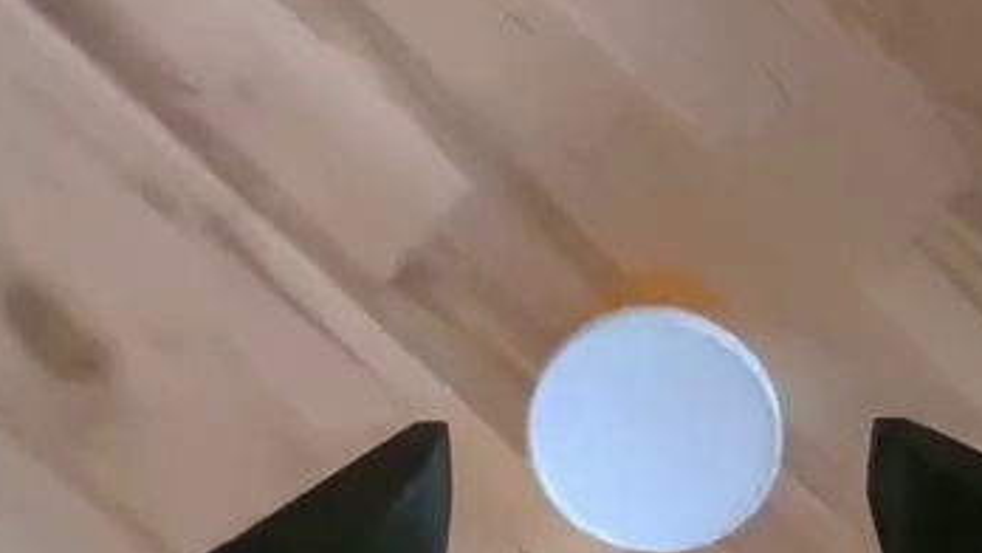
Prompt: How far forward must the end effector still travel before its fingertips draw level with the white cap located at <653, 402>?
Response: 1.6 inches

